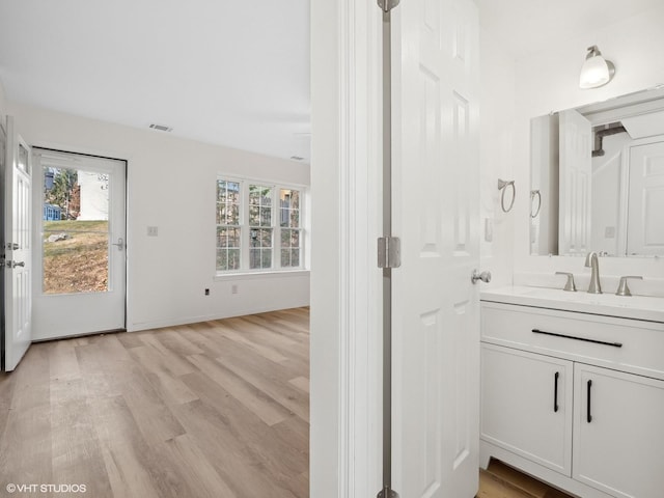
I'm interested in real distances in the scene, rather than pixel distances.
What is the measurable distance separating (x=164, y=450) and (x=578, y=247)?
2494mm

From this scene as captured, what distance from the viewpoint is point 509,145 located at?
2035mm

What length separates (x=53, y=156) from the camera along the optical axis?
363 cm

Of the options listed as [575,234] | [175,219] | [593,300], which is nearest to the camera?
[593,300]

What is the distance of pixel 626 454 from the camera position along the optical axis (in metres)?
1.25

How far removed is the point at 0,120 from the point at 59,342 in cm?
225

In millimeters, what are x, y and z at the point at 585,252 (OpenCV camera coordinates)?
(1393, 20, 1814)

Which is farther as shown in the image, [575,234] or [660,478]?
[575,234]

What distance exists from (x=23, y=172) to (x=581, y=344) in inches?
170

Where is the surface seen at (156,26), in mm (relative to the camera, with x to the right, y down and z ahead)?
(-1151, -1457, 2162)

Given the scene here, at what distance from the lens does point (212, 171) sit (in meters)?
4.68

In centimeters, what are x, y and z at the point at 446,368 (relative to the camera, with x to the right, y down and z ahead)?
(42, 44, 120)

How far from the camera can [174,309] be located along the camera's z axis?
4340mm

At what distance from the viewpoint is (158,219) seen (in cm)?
420

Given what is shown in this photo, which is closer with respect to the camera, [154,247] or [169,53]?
[169,53]

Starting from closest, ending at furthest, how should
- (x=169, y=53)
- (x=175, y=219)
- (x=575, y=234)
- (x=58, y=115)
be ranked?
(x=575, y=234)
(x=169, y=53)
(x=58, y=115)
(x=175, y=219)

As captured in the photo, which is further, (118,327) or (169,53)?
(118,327)

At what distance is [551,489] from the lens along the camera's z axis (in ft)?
4.84

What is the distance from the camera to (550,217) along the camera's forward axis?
1946 mm

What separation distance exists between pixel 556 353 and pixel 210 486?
1.63m

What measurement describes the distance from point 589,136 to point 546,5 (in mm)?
704

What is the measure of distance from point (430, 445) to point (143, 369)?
2620 mm

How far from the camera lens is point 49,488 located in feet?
4.83
